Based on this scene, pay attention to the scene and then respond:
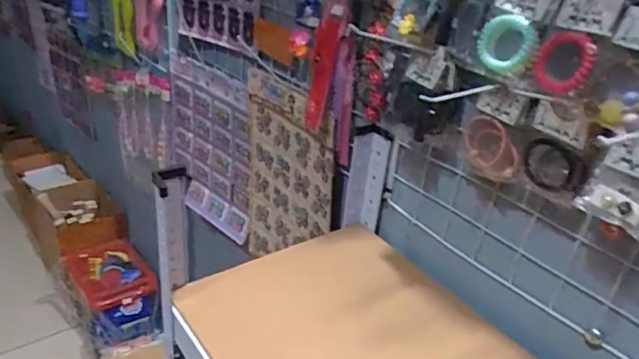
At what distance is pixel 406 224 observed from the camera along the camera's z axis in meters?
0.71

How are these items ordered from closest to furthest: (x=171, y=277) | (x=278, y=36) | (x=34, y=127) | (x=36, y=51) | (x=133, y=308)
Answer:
(x=171, y=277) → (x=278, y=36) → (x=133, y=308) → (x=36, y=51) → (x=34, y=127)

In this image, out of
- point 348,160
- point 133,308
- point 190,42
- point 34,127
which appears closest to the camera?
point 348,160

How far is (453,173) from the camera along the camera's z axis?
2.019 ft

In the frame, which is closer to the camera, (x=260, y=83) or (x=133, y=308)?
(x=260, y=83)

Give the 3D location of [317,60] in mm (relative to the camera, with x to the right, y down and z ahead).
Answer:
(-2, -162, 709)

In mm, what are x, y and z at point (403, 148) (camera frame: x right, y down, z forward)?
(108, -40, 667)

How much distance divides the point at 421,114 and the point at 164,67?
2.165ft

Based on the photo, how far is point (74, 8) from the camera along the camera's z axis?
119.8 cm

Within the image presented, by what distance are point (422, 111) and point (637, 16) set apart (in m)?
0.22

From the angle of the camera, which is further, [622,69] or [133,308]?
[133,308]

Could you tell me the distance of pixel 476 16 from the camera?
51.7cm

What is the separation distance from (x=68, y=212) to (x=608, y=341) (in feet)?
4.74

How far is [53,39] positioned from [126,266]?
25.60 inches

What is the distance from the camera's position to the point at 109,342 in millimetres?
1314

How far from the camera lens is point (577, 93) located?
1.385ft

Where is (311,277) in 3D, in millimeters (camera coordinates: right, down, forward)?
(-9, 118, 631)

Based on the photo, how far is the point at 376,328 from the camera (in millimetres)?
578

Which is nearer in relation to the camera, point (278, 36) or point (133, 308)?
point (278, 36)

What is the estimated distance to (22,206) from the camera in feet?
5.83

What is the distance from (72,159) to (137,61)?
0.81m

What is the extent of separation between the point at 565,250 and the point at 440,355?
0.17 m

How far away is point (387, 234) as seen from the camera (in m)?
0.74
